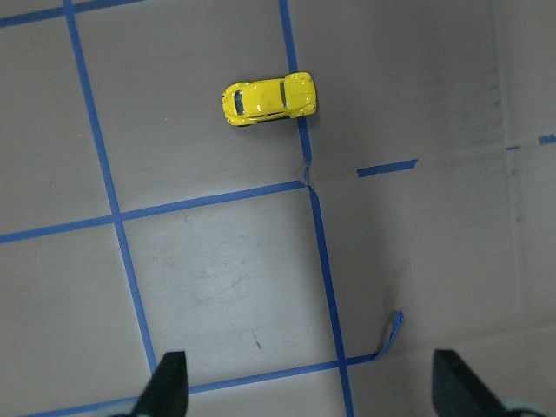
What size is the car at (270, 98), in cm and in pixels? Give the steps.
Physical size ≈ 10.6 cm
Endpoints: (223, 107), (316, 91)
Apparent size = sqrt((316 - 223)^2 + (107 - 91)^2) = 94 px
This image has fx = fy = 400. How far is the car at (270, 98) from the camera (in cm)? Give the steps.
Distance = focal length * physical size / apparent size = 400 * 10.6 / 94 = 45.1 cm
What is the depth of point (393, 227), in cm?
50.0
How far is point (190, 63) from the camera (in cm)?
46.7
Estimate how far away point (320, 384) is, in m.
0.53
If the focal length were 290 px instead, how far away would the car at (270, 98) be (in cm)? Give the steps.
Distance = focal length * physical size / apparent size = 290 * 10.6 / 94 = 32.7 cm
